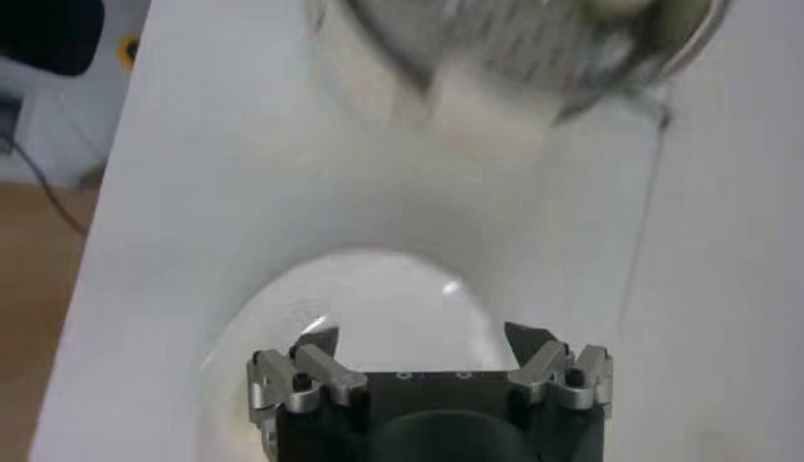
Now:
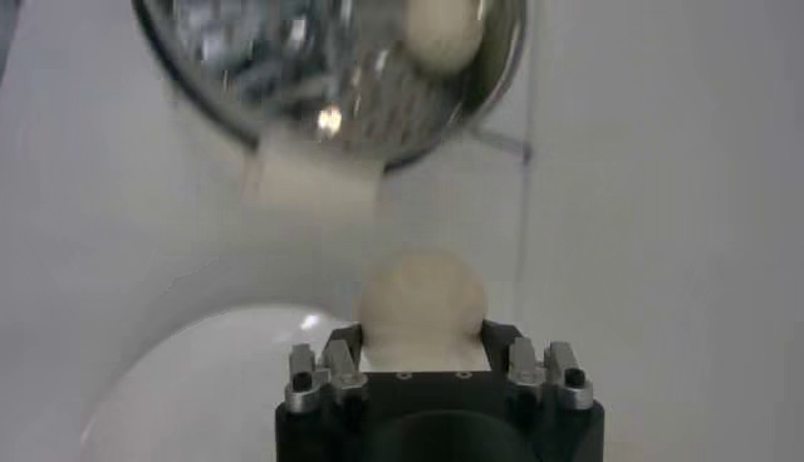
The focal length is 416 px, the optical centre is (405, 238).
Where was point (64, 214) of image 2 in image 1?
[199, 135]
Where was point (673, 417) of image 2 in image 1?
[782, 431]
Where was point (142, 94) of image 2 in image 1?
[278, 17]
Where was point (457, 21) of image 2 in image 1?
out of view
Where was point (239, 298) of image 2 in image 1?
[353, 241]
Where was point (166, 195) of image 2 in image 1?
[293, 126]
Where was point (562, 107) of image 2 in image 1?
[713, 69]
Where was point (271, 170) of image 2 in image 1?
[446, 102]
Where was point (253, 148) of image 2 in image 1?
[416, 78]
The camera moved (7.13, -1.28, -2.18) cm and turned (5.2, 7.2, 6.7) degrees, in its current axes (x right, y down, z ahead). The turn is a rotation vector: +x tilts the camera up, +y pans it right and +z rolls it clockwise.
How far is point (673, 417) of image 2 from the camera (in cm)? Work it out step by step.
Match in image 1: (782, 431)
Lens distortion: small
With the camera's turn undone = (782, 431) rotated by (-5.2, -7.2, -6.7) degrees = (728, 416)
Parallax in x = 728 - 673 = 55 px
Pixels from centre = 728 - 405 = 323 px
Depth = (focal length · move right - pixels from centre · move ahead) / parallax = (416 · 7.13 - 323 · (-2.18)) / 55 = (2966.08 - (-704.14)) / 55 = 3670.22 / 55 = 66.7 cm
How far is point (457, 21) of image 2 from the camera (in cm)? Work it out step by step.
Match in image 1: out of view, so can't triangulate
Depth ≈ 34.1 cm
